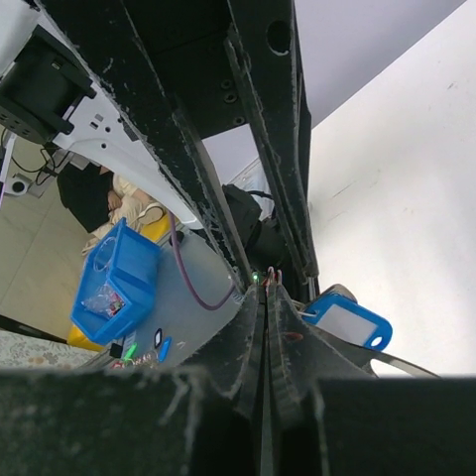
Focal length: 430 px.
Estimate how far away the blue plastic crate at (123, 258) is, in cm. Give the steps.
True span ≈ 24.2 cm
Edge pixels: (81, 330), (151, 243)
Span in the image = √((151 − 81)² + (330 − 243)²) = 112 px
Depth = focal length × true span / span in the image = 430 × 24.2 / 112 = 92.9 cm
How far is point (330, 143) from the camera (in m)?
0.71
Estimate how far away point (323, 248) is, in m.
0.58
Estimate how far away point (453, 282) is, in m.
0.41
